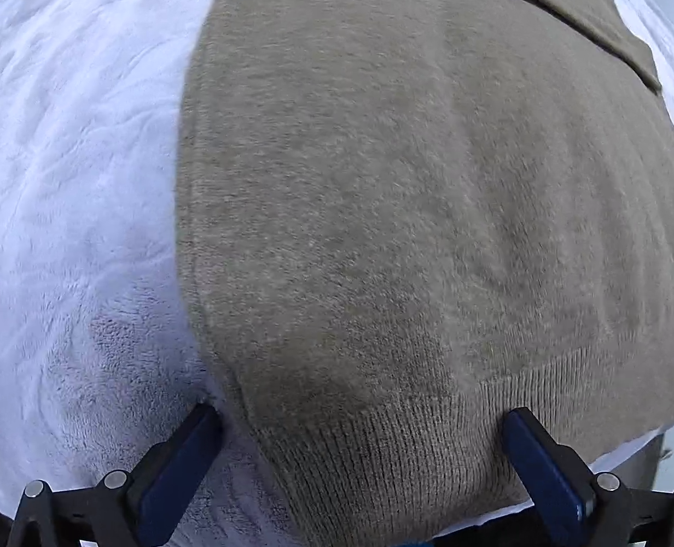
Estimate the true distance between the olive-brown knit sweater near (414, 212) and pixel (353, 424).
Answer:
approx 6.8 cm
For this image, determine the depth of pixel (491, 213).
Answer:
11.0 cm from the camera.
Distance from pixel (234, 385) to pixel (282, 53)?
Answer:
It's about 11.4 cm.
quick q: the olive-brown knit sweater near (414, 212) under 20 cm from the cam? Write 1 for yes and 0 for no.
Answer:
1
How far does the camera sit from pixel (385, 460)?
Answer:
Somewhere near 9.4 cm.
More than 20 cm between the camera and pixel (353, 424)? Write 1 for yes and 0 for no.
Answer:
0
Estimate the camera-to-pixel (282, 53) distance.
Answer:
Roughly 10.2 cm from the viewpoint.
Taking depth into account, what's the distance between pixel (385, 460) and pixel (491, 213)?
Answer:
Close to 9.1 cm.
